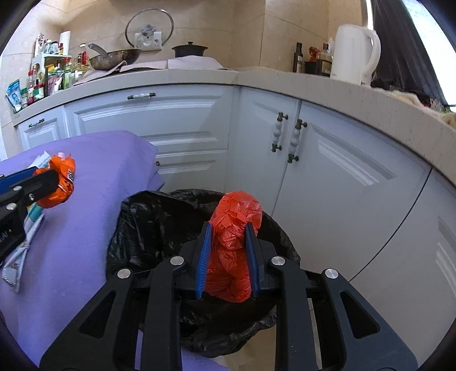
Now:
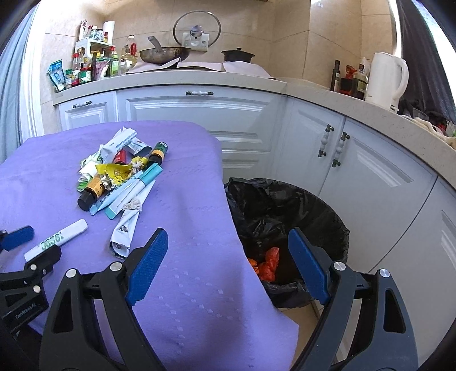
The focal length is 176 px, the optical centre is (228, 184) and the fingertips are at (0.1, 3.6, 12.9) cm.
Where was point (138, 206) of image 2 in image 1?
[25, 244]
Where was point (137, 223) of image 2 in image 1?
[25, 260]
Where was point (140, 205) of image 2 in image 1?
[27, 242]
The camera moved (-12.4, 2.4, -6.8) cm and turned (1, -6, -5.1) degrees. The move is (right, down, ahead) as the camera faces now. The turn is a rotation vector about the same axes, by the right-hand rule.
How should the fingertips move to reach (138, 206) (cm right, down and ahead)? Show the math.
Same point in image 1: (25, 244)
Lens distortion: too large to triangulate
Depth by eye ≈ 16.8 cm
Right of the camera ≈ -9.6 cm
Down from the camera ≈ 2.4 cm
Offset = (right, down, depth) - fingertips = (-9.6, 2.4, 16.8) - (0.1, 3.6, 12.9) = (-9.7, -1.2, 3.9) cm
Would closing now pinch that exact spot? no
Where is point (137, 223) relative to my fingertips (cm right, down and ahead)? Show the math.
Same point in image 1: (25, 260)
Lens distortion: too large to triangulate
Depth by eye ≈ 16.2 cm
Right of the camera ≈ -9.5 cm
Down from the camera ≈ 4.0 cm
Offset = (right, down, depth) - fingertips = (-9.5, 4.0, 16.2) - (0.1, 3.6, 12.9) = (-9.6, 0.4, 3.3) cm
Would closing now pinch that exact spot? no
